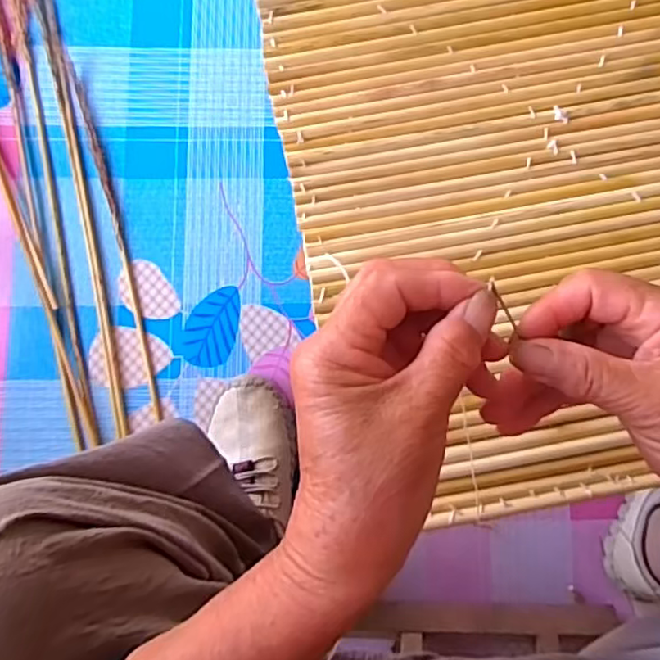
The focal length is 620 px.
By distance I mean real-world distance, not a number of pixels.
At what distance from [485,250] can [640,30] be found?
7.49 inches

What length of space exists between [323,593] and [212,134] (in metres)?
0.56

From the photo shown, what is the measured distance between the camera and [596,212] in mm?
388

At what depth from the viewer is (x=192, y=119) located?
67.2 cm

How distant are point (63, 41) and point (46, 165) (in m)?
0.14

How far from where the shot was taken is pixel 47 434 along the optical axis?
0.68m

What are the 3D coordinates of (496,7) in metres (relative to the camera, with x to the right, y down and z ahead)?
(0.115, -0.223, 0.396)

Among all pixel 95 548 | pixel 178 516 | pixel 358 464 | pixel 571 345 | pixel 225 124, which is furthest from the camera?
pixel 225 124

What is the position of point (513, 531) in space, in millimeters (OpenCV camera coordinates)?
(195, 206, 659)

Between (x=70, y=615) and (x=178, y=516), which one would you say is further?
(x=178, y=516)

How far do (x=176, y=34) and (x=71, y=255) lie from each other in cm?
27.0

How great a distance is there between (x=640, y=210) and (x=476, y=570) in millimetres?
425

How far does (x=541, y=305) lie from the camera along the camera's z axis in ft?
0.81

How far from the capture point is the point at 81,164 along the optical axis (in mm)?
682

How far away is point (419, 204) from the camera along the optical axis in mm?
398

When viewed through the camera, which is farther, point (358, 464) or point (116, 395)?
point (116, 395)

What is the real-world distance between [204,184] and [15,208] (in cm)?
20.1

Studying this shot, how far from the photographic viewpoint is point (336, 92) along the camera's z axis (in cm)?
40.4

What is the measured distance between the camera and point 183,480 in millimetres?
495

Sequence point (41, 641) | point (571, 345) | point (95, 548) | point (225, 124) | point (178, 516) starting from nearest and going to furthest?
point (571, 345), point (41, 641), point (95, 548), point (178, 516), point (225, 124)

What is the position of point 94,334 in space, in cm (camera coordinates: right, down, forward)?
(-24.7, -0.1, 68.5)

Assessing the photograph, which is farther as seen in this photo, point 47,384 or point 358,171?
point 47,384

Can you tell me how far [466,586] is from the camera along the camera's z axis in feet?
2.15
